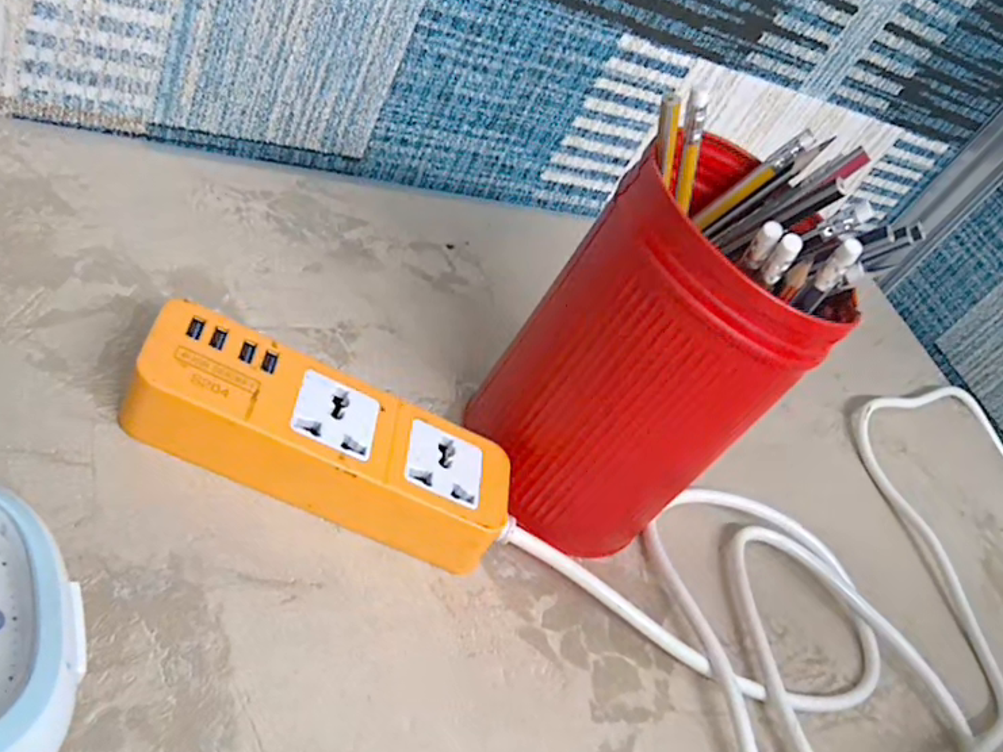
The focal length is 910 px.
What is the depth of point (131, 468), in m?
0.345
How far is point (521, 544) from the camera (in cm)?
40.9
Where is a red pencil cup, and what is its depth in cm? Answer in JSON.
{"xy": [655, 355], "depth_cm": 35.8}
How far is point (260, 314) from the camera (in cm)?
42.6
